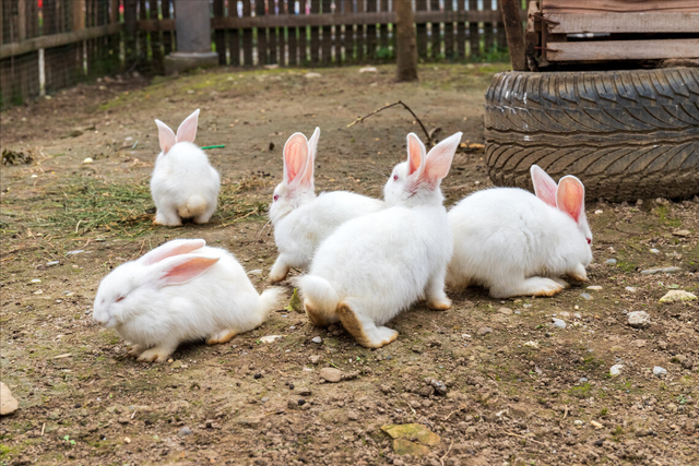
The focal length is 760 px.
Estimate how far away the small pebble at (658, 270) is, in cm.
405.9
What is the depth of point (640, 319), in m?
3.492
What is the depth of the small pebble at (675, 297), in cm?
370.1
